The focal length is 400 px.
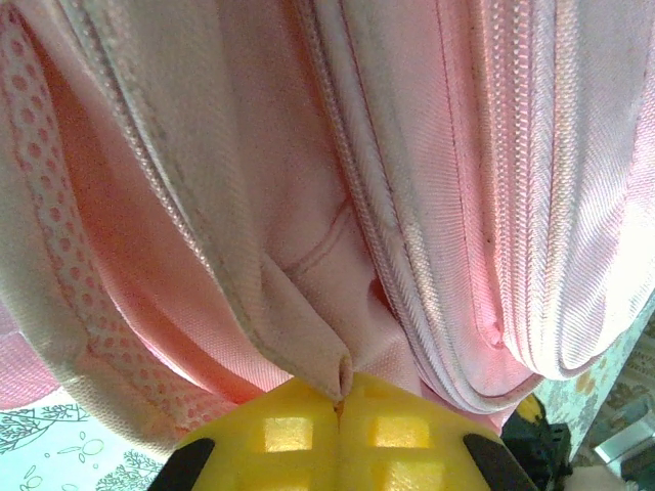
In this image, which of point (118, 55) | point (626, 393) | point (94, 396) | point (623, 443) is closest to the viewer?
point (118, 55)

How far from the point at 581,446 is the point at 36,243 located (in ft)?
2.704

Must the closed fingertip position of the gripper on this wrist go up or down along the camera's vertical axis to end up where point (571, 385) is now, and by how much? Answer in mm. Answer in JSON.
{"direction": "down", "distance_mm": 154}

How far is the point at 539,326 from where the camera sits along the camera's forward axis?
4.61 inches

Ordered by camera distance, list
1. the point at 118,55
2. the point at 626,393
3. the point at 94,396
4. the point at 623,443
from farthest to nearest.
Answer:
the point at 626,393, the point at 623,443, the point at 94,396, the point at 118,55

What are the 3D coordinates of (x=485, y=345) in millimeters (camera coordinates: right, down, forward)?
(50, 32, 128)

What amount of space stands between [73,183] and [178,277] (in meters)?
0.029

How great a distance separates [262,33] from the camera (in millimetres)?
79

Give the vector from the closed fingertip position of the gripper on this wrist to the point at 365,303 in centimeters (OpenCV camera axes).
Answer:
(0.7, -1.9, 1.1)

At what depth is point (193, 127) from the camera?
6.9 cm

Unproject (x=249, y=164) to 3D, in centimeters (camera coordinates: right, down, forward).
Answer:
(-1.8, -1.8, 8.6)

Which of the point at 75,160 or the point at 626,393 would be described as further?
the point at 626,393

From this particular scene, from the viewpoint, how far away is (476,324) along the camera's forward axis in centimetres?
12.3

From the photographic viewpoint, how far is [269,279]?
8.6 centimetres

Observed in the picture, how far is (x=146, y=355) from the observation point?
93 mm

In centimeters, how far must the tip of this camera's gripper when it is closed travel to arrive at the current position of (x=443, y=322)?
3.7

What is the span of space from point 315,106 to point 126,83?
40 millimetres

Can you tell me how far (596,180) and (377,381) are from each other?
73 millimetres

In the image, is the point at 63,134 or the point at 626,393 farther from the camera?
the point at 626,393

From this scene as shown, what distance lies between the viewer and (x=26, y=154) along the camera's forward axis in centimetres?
7.2

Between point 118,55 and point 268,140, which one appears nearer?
point 118,55

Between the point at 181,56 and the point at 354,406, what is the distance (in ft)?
0.228

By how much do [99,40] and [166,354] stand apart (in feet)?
0.231

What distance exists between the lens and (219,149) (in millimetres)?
73

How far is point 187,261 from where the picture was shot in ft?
0.295

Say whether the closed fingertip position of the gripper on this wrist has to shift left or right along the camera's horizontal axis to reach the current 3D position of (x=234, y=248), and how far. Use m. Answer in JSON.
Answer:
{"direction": "left", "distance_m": 0.020}

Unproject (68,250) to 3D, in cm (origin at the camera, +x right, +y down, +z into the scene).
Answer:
(-5.4, 0.1, 8.0)
